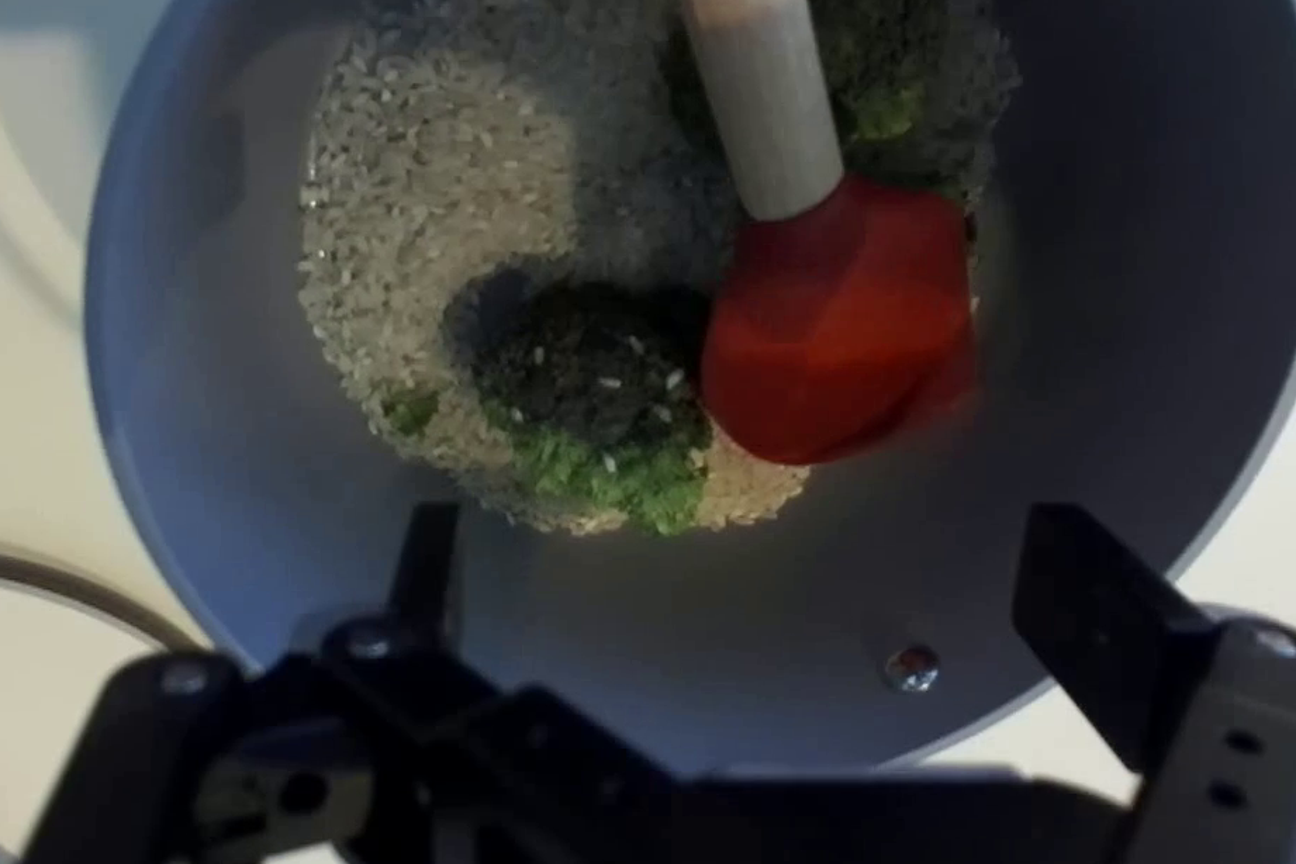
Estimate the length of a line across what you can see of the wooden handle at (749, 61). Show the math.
True span ≈ 1.9 cm
Edge pixels: (700, 72), (815, 48)
Apparent span = √((815 − 700)² + (72 − 48)²) = 117 px
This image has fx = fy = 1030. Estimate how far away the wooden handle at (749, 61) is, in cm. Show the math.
Depth = focal length × true span ÷ apparent span = 1030 × 1.9 ÷ 117 = 16.7 cm
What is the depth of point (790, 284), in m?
0.20
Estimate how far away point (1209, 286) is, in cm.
19.8
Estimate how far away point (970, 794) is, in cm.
9.4
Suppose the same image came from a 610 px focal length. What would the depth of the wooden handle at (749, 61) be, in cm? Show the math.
Depth = focal length × true span ÷ apparent span = 610 × 1.9 ÷ 117 = 9.9 cm
